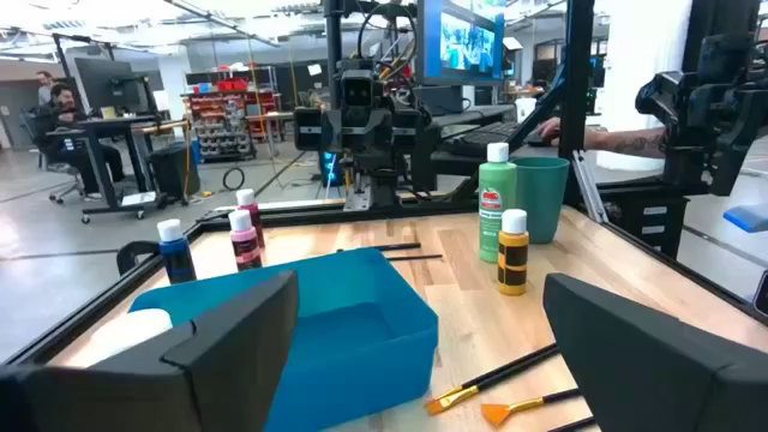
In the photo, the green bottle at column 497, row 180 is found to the right of the gripper.
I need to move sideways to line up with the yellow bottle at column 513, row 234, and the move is 13.3 cm to the right.
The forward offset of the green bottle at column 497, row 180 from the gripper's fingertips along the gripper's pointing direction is 39.2 cm.
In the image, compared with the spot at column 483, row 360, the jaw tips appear higher.
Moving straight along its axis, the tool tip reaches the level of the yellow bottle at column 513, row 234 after 31.8 cm.
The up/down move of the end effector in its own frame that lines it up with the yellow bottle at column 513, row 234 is 11.3 cm down.
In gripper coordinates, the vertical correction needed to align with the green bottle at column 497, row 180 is 6.8 cm down.
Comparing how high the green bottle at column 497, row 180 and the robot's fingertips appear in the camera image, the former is higher.
